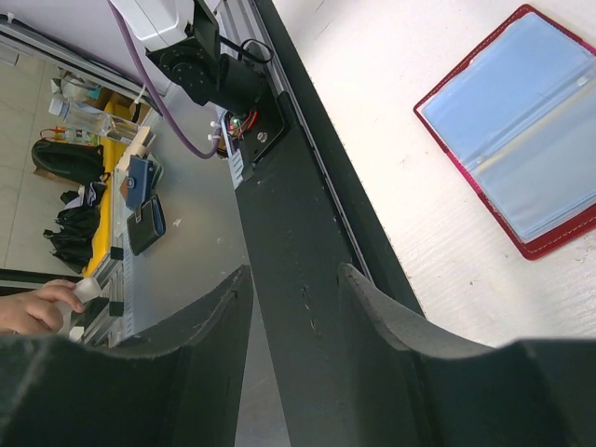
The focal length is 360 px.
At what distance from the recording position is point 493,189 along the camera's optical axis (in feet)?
0.805

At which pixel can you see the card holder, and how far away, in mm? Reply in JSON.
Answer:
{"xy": [522, 140], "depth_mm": 238}

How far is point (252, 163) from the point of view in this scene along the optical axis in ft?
1.520

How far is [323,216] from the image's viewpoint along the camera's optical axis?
0.361 meters

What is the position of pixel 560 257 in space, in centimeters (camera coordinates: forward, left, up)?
(21.4, -15.6, -1.7)

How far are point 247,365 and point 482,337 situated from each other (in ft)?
0.817

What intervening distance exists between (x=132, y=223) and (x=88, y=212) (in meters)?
2.026

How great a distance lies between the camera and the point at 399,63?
0.335m

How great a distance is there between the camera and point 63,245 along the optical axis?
2.361m

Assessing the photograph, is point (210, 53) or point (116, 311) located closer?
point (210, 53)

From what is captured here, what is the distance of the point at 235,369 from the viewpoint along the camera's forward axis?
11.1 cm

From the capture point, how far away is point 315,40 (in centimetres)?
43.9

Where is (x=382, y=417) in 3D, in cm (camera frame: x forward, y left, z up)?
(7.9, -1.8, -4.1)

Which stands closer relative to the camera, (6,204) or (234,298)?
(234,298)

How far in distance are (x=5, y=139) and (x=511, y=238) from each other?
10.800ft

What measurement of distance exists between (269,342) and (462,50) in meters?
0.318

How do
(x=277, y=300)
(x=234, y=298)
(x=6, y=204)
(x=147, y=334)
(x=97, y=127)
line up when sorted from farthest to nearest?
1. (x=6, y=204)
2. (x=97, y=127)
3. (x=277, y=300)
4. (x=234, y=298)
5. (x=147, y=334)

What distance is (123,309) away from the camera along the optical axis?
68.5 cm
